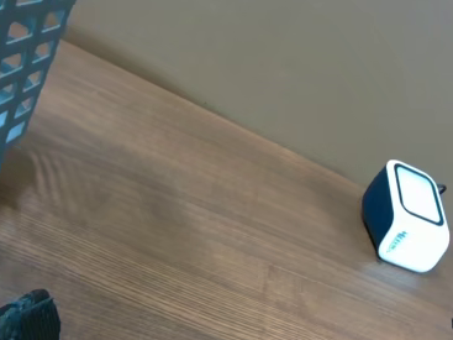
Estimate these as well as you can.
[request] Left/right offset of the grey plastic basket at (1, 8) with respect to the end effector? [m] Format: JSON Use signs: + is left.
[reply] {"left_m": 0.125}
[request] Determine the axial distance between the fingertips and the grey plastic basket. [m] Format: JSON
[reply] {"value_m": 0.138}
